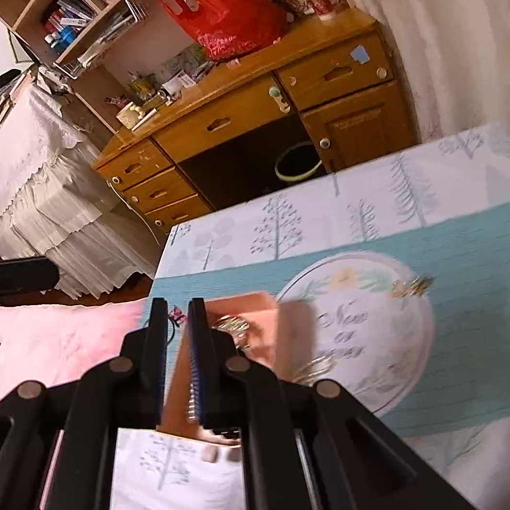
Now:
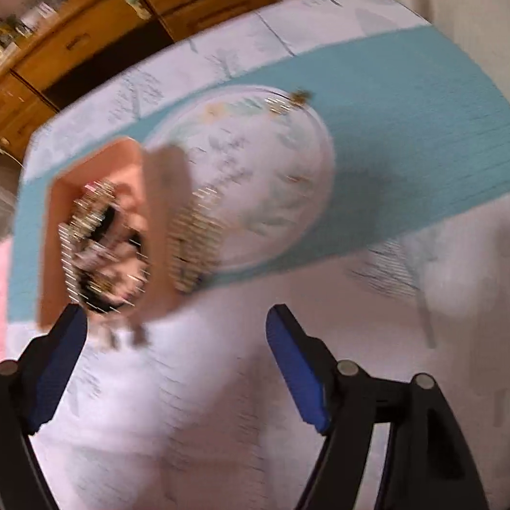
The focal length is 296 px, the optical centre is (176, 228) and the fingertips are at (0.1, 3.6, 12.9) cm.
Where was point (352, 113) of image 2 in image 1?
[459, 306]
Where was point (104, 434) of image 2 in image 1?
out of view
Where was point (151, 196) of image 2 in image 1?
[278, 348]
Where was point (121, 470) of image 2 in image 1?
out of view
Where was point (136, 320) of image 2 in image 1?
[239, 447]
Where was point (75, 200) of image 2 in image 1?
[211, 326]
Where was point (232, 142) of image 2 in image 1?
[353, 316]
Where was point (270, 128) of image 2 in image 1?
[387, 309]
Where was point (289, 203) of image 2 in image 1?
[384, 386]
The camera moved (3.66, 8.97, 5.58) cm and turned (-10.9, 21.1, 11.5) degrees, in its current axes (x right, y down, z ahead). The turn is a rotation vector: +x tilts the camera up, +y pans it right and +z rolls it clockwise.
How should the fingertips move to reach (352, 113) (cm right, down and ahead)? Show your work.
In image 1: (459, 306)
Lens distortion: too large to triangulate
Depth ≈ 21.8 cm
Right of the camera ≈ 15.9 cm
Down from the camera ≈ -10.4 cm
Offset = (right, down, depth) − fingertips = (15.9, -10.4, 21.8) − (0.1, 3.6, 12.9) = (15.8, -14.0, 8.9) cm
Between the fingers? no
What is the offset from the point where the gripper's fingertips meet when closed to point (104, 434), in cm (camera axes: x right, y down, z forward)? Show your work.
In image 1: out of view, so can't triangulate
Depth ≈ 21.8 cm
Right of the camera ≈ -6.7 cm
Down from the camera ≈ 19.0 cm
Offset = (right, down, depth) − fingertips = (-6.7, 19.0, 21.8) − (0.1, 3.6, 12.9) = (-6.8, 15.4, 8.9) cm
Between the fingers? no
